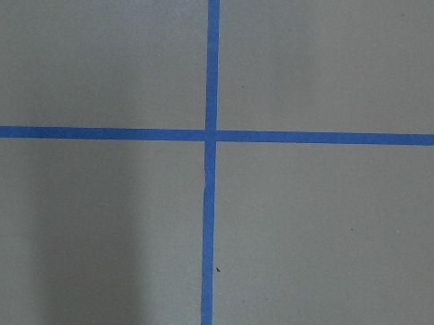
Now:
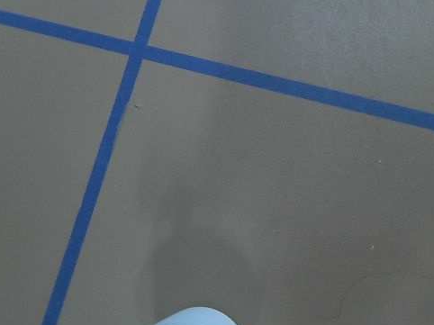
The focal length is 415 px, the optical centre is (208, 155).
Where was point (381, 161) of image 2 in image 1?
out of view
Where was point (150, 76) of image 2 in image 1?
out of view
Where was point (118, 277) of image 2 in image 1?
out of view
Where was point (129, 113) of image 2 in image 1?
out of view
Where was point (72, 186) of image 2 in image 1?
out of view
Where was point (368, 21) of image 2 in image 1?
out of view
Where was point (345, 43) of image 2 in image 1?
out of view
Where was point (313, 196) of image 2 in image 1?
out of view
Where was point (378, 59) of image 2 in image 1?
out of view
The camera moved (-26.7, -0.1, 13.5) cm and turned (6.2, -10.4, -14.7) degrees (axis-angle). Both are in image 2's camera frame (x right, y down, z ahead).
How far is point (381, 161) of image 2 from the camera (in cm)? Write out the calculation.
Match in image 1: out of view, so can't triangulate
Estimated depth ≈ 25.8 cm
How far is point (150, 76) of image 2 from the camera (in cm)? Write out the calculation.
Match in image 1: out of view, so can't triangulate
Estimated depth ≈ 28.3 cm
